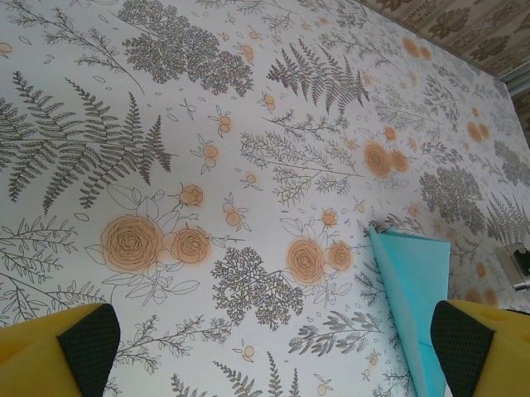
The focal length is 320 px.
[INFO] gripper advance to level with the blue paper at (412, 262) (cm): 18
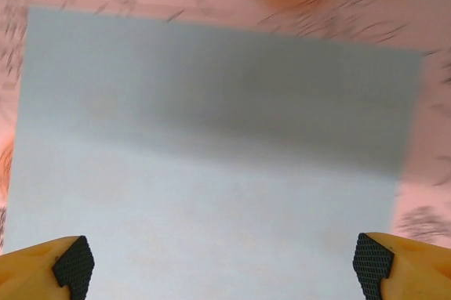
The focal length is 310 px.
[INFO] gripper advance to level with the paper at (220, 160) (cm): 6
